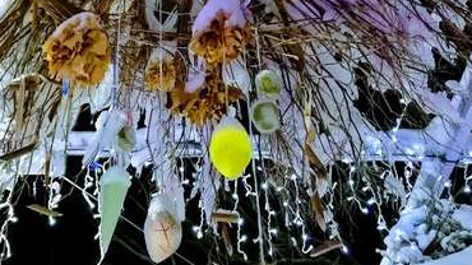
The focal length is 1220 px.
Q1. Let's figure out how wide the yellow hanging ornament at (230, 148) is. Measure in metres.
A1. 0.06 m.

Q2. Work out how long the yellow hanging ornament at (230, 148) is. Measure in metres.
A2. 0.09 m.

